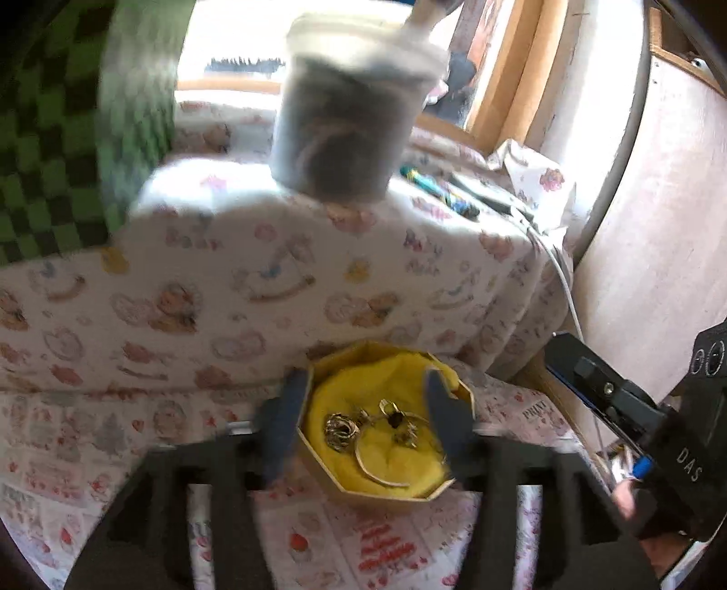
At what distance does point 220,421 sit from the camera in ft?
0.554

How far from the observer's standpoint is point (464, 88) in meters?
0.276

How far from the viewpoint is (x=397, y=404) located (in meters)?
0.205

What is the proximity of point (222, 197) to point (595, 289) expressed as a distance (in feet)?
1.208

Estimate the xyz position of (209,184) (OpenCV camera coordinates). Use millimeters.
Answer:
(-79, -62, 119)

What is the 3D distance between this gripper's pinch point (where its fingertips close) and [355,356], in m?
0.080

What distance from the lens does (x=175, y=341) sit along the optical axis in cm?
14.1

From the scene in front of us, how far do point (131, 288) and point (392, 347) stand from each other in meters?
0.183

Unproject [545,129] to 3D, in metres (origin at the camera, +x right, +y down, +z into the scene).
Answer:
(0.248, -0.235, 0.260)

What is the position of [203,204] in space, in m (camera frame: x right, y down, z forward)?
(-0.071, -0.045, 0.106)

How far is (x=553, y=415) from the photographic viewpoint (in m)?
0.266

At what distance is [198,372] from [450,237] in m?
0.194

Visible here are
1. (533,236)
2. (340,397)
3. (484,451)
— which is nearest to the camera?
(484,451)

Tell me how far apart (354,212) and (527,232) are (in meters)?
0.172

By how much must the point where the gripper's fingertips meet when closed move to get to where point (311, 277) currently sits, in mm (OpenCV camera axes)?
(-28, -49, 22)

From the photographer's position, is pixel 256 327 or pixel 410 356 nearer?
pixel 256 327

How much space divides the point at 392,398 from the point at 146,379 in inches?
7.35

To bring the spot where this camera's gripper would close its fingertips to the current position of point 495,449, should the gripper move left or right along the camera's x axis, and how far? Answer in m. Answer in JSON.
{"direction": "right", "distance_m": 0.040}

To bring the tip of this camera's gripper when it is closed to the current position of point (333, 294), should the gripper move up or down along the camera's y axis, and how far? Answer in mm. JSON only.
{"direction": "up", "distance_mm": 40}

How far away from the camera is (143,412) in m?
0.148

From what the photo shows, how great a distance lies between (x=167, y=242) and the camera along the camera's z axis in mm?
102

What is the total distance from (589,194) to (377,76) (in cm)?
30.4

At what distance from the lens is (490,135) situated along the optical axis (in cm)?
29.6

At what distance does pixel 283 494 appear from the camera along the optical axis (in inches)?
5.67

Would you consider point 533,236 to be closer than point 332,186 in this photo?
No

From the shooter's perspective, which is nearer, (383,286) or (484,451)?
(484,451)

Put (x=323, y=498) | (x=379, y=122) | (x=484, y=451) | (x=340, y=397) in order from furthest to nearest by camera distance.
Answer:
(x=340, y=397) → (x=323, y=498) → (x=379, y=122) → (x=484, y=451)
